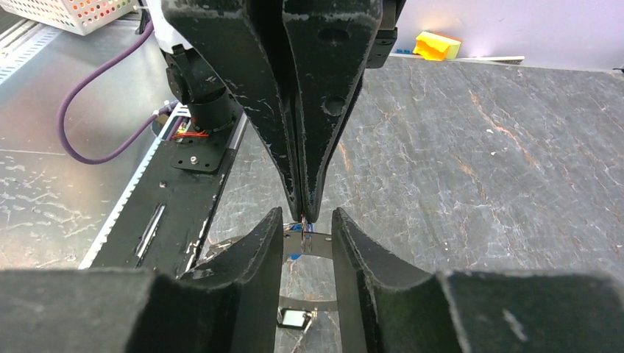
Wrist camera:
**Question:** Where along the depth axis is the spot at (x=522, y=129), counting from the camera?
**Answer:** 0.497 m.

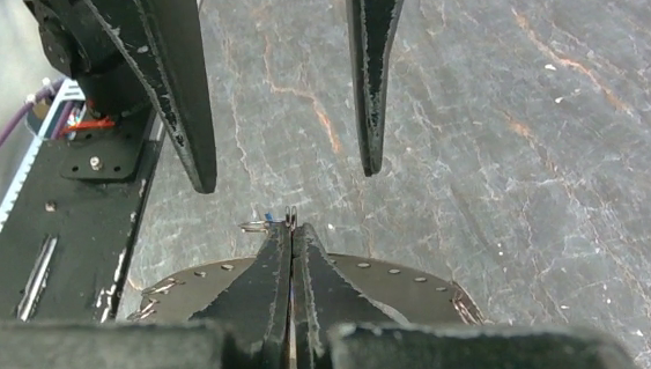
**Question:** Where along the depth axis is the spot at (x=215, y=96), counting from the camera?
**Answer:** 0.505 m.

